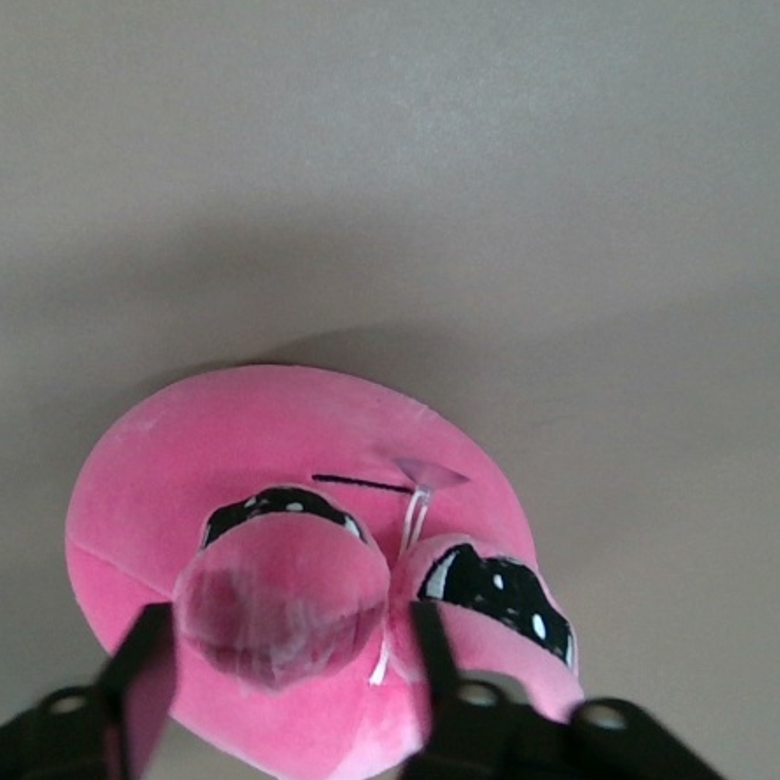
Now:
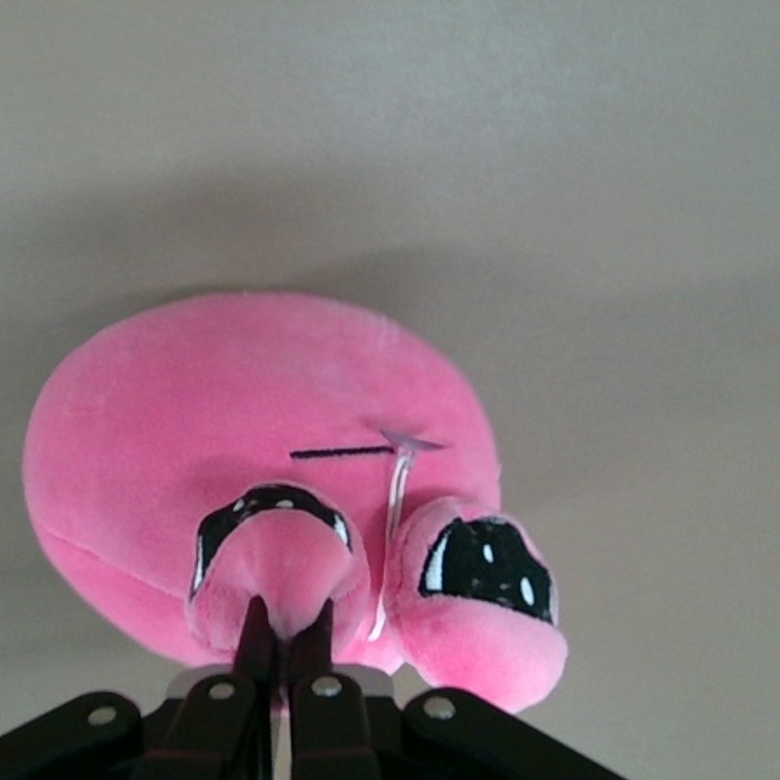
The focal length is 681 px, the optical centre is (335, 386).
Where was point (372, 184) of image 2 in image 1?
[270, 226]
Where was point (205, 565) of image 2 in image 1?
moved
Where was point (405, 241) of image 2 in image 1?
[315, 286]
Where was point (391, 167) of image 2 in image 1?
[289, 205]
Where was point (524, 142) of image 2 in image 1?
[436, 166]
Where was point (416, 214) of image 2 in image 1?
[323, 256]
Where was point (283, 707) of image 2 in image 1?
on the gripper
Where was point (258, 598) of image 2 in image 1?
moved
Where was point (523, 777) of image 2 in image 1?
on the gripper
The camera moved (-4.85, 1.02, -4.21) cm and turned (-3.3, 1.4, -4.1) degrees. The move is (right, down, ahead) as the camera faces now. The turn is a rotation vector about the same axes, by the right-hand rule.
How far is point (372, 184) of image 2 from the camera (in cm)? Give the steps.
Same point in image 1: (270, 226)
Lens distortion: small
Corrected for the turn = (270, 226) rotated by (3.3, -1.4, 4.1) degrees = (265, 179)
Shift in x = 265 - 372 = -107 px
Pixels from centre = 265 - 335 = -70 px
Depth = (focal length · move right - pixels from centre · move ahead) / shift = (681 · (-4.85) - (-70) · (-4.21)) / (-107) = (-3302.85 - 294.7) / (-107) = -3597.55 / (-107) = 33.6 cm
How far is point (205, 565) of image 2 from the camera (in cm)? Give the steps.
Same point in image 1: it moved, so can't triangulate
Estimated depth ≈ 16.4 cm
